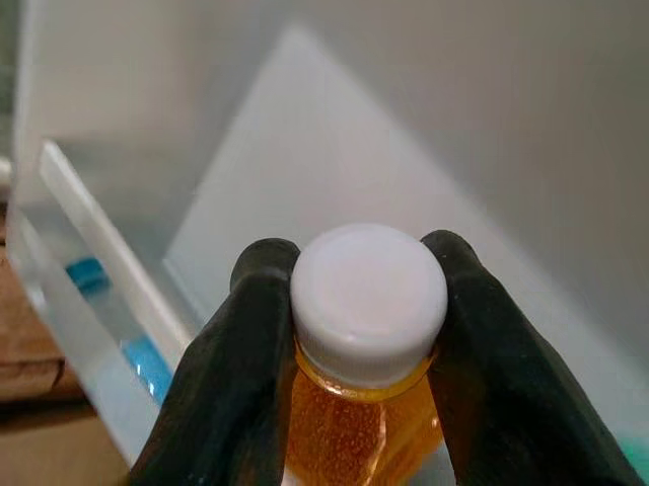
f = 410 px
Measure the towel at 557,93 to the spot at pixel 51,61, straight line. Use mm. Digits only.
No towel visible.
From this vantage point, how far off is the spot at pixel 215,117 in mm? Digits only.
232
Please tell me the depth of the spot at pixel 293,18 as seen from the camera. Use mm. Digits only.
189
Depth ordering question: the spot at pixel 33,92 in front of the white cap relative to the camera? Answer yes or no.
No.
